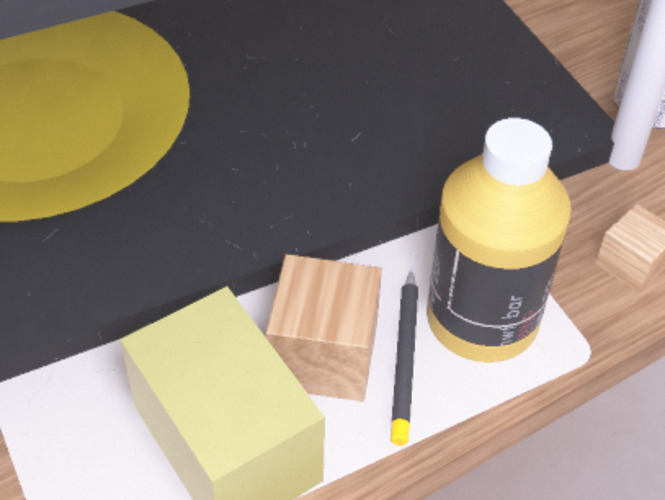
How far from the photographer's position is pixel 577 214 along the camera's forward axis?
64.1 cm

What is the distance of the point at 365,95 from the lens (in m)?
0.68

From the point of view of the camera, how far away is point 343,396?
0.56 m

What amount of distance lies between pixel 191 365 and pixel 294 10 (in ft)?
1.04

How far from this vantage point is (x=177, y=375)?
495mm

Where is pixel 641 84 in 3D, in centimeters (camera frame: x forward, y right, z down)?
(61.3, 17.6, -9.4)

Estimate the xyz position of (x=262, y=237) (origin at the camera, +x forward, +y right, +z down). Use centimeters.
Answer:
(60.3, -3.9, -0.7)

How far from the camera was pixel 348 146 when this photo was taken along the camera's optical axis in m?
0.65

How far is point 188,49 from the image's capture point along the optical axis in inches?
27.62

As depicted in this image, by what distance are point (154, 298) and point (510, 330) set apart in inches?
7.29

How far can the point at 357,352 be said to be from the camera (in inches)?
20.58

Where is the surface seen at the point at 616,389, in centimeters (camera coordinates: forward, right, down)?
(128.4, 33.5, 16.5)

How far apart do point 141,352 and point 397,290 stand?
0.525 feet

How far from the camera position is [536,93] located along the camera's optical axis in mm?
682

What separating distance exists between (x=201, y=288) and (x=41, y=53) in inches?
8.38

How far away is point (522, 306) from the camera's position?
0.54m
